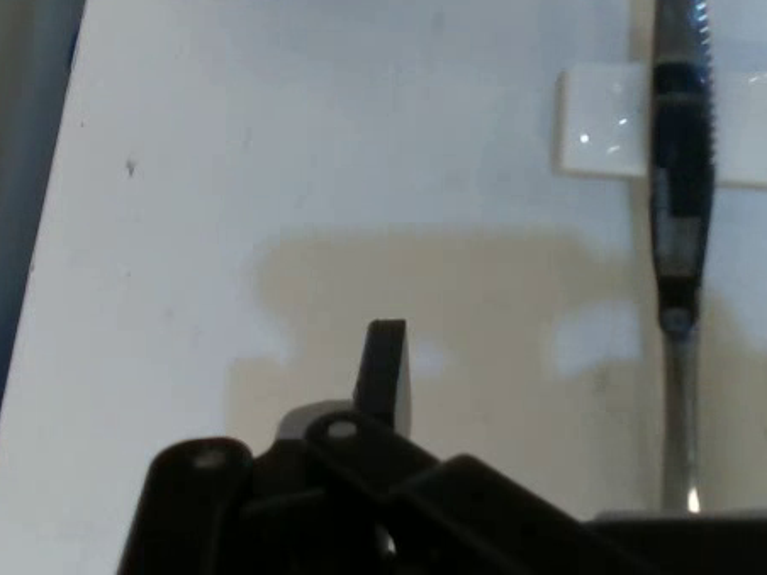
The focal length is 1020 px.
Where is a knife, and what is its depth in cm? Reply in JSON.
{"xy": [683, 92], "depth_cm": 27.3}
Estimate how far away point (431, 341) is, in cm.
30.3
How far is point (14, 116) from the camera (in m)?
0.333
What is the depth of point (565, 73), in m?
0.290
